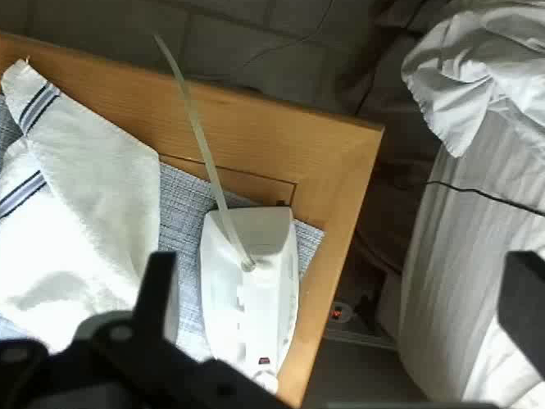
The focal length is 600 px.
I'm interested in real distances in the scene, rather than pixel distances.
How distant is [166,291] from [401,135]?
1.000 m

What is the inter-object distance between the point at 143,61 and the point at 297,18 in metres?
0.327

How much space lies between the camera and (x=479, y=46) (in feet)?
2.692

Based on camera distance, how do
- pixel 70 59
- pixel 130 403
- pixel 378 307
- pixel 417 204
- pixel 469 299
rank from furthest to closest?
pixel 378 307, pixel 417 204, pixel 469 299, pixel 70 59, pixel 130 403

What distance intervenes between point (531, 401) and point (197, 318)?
0.435m

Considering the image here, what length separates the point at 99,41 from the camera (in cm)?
117.0

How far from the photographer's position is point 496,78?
0.775m

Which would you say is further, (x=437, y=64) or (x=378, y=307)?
(x=378, y=307)

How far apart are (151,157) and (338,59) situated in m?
0.743

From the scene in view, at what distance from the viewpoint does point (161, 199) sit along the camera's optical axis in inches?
25.83

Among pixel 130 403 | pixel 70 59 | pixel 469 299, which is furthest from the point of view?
pixel 469 299

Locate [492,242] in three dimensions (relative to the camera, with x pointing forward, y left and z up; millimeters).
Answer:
(833, -293, -51)

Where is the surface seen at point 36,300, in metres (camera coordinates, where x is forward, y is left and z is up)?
(0.645, 0.260, -0.106)

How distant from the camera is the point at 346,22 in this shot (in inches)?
49.52

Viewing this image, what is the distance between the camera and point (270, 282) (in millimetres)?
570

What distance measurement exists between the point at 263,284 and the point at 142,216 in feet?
0.494

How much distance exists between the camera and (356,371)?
3.339ft

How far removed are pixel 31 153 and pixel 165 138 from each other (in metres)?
0.139

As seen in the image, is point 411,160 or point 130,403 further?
point 411,160

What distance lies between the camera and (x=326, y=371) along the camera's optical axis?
0.999 m

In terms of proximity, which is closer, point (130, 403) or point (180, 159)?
point (130, 403)

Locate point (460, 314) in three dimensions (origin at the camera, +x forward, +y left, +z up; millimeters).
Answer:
(859, -260, -153)

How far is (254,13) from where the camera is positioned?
1.218 metres
